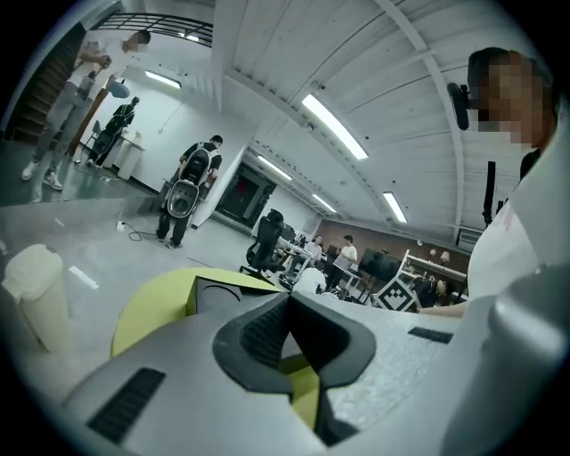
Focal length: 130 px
**distance pixel column 318, row 201 and pixel column 392, row 264
Answer in m. Answer in a sentence.**
Pixel column 392, row 264 lies at a distance from pixel column 318, row 201 of about 3.17 metres.

**please estimate depth for pixel column 348, row 172
Answer in m. Answer in a sentence.**
The camera sees pixel column 348, row 172 at a depth of 2.63 metres.

**Is pixel column 328, row 148 at less than 1.5 metres from the camera? Write 1 for yes and 0 for no.**
0

**Pixel column 318, row 201 is it farther from camera than pixel column 272, row 160? Write 1 for yes and 0 for no.**
1

**Distance from camera: which is greater, pixel column 392, row 264 or pixel column 380, row 120? Answer in a sentence.**
Between pixel column 392, row 264 and pixel column 380, row 120, the more distant from the lens is pixel column 392, row 264.

**From the camera, how far is pixel column 287, row 211, in m? Answer in a sentence.**
Measured from the camera, pixel column 287, row 211 is 4.57 metres away.

